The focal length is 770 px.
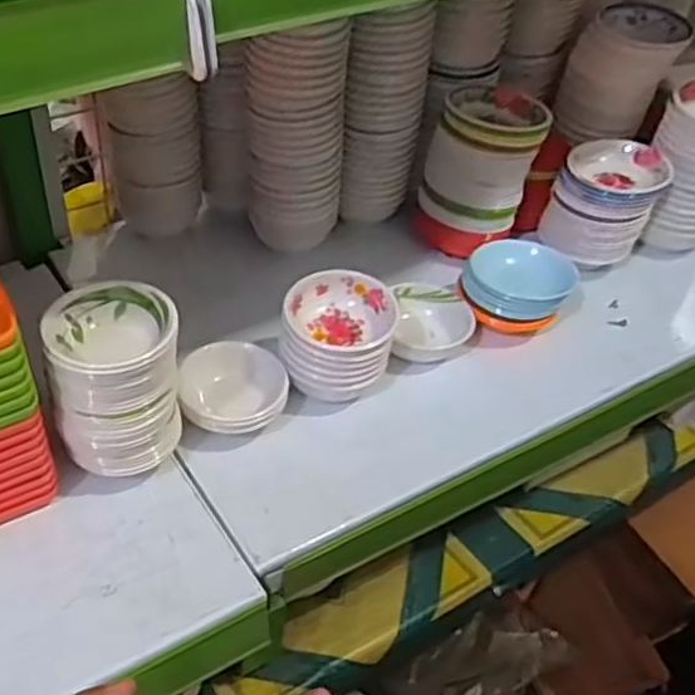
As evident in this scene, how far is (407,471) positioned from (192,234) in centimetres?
36.6

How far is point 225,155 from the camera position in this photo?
0.745 meters

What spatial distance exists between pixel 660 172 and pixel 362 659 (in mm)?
511

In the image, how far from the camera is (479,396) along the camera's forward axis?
0.664 metres

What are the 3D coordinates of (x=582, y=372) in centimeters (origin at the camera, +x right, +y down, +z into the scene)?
(19.8, 2.3, 69.9)

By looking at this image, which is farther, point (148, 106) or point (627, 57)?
point (627, 57)

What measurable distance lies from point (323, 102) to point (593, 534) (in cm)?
65.1

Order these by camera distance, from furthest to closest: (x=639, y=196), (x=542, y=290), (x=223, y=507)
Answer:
1. (x=639, y=196)
2. (x=542, y=290)
3. (x=223, y=507)

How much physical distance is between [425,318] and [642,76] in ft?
1.064

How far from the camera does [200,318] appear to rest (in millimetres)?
795

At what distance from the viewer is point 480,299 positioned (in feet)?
2.312

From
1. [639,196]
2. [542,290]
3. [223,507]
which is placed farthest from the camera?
[639,196]

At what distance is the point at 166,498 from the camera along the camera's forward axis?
0.545 m

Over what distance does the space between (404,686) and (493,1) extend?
2.333ft

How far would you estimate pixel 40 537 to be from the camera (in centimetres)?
50.5

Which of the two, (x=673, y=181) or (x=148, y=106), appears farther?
(x=673, y=181)

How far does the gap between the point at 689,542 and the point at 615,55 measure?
58.4 centimetres

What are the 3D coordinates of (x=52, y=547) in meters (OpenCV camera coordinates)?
(-0.204, 0.138, 0.500)

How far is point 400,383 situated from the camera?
0.660 metres

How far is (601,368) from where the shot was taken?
0.702m

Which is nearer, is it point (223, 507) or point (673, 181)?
point (223, 507)

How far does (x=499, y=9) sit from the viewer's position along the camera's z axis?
75.2cm

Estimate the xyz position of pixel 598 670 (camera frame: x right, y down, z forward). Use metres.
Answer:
(0.310, 0.407, 0.999)
